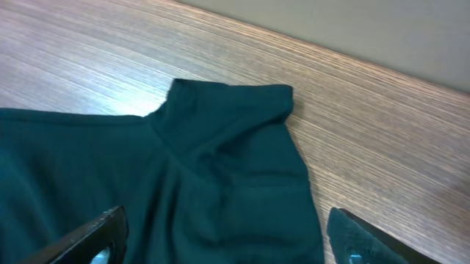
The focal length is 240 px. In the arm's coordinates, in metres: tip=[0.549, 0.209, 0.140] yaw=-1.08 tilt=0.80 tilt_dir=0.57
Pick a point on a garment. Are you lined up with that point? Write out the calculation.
Garment: pixel (198, 164)
Going straight down, the gripper lands at: (245, 221)
Error right in the picture: about -0.049 m
Error up in the picture: about 0.057 m
Picture right, in the arm's axes = (cos(yaw), sin(yaw)) = (cos(-1.08), sin(-1.08)) = (0.471, -0.882)
Picture up, in the arm's axes = (-sin(yaw), cos(yaw)) = (0.882, 0.471)
Move = error right * picture right + error up * picture up = -0.049 * (0.471, -0.882) + 0.057 * (0.882, 0.471) = (0.027, 0.070) m
New position = tip + move = (0.549, 0.209) + (0.027, 0.070) = (0.576, 0.279) m
Distance to move = sqrt(0.027^2 + 0.070^2) = 0.075 m
Lined up (within 0.02 m)? 0.075 >= 0.02, so no
